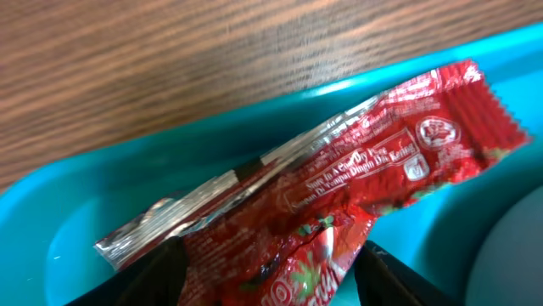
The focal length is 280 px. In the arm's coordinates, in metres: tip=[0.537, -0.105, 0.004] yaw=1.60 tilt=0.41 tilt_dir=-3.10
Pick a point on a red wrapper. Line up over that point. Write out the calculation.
Red wrapper: at (340, 191)
Where the gripper would land: (269, 251)
Error right in the picture ≈ 0.022 m
Error up in the picture ≈ 0.022 m
Picture right, in the arm's axes = (cos(yaw), sin(yaw)) = (cos(1.60), sin(1.60)) = (-0.029, 1.000)
Picture up, in the arm's axes = (-sin(yaw), cos(yaw)) = (-1.000, -0.029)
Move = error right · picture right + error up · picture up = 0.022 · (-0.029, 1.000) + 0.022 · (-1.000, -0.029) = (-0.023, 0.021) m
Target = tip + move = (0.537, -0.105) + (-0.023, 0.021) = (0.514, -0.084) m
Length of the move = √((-0.023)² + 0.021²) = 0.031 m
Lined up before the move (within 0.02 m)? 0.031 ≥ 0.02, so no
